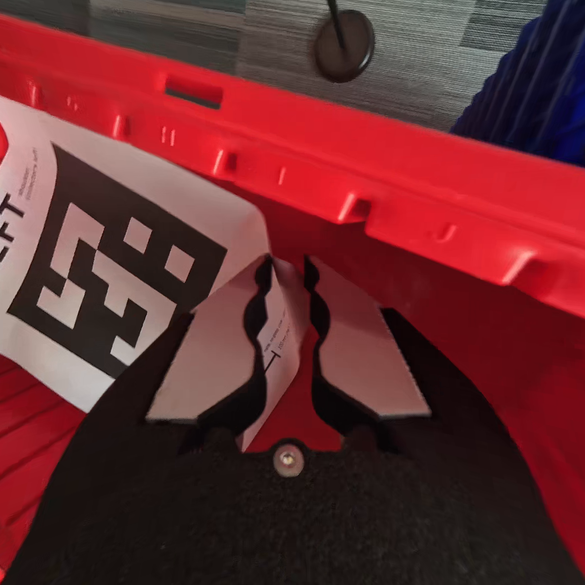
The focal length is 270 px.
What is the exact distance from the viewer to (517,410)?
13.7cm

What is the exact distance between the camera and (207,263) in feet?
0.560

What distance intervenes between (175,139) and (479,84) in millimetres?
1418

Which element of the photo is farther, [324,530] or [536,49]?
[536,49]

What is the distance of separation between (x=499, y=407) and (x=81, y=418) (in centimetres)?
32.0

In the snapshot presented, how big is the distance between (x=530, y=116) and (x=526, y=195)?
0.408m

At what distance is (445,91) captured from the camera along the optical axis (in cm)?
105.3

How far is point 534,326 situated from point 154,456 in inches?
6.31

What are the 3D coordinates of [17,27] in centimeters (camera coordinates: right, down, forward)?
(-6.9, -6.7, 6.6)

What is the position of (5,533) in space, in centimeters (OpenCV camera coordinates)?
(-18.0, 15.1, 17.6)

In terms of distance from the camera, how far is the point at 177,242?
0.570ft

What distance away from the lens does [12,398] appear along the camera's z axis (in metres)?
0.241

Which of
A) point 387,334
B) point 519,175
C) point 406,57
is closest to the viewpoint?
point 519,175

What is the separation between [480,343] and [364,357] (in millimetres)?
97

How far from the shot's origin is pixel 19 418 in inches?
9.08

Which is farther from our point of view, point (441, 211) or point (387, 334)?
point (387, 334)

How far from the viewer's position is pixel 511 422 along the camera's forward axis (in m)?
0.138

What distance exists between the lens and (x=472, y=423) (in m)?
0.063

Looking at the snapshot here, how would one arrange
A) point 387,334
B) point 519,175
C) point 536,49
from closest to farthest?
point 519,175, point 387,334, point 536,49

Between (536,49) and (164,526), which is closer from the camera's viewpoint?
(164,526)

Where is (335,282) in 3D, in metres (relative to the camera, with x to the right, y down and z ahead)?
(0.017, -0.005, 0.112)

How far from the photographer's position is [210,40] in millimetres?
1265

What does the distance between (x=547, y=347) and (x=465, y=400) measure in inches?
3.80
